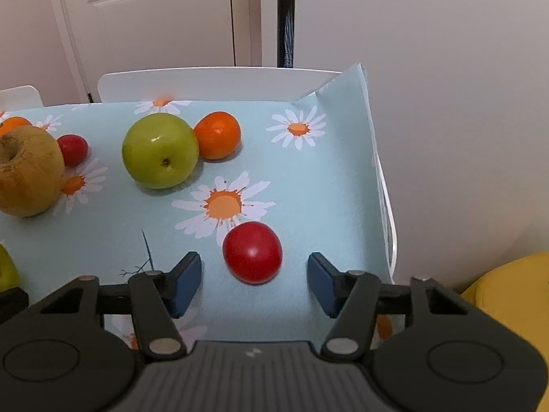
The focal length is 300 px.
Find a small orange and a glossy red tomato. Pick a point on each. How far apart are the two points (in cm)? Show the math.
Small orange: pixel (216, 135), depth ≈ 22.2 cm
Glossy red tomato: pixel (253, 252), depth ≈ 15.2 cm
Gap in the image plane ≈ 7.6 cm
Depth gap = 22.2 − 15.2 = 7.0 cm
Straight-line distance = √(gap in the image plane² + depth gap²) = √(7.6² + 7.0²) = 10.3 cm
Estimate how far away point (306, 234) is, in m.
0.186
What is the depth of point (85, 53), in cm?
117.1
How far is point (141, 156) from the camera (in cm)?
19.0
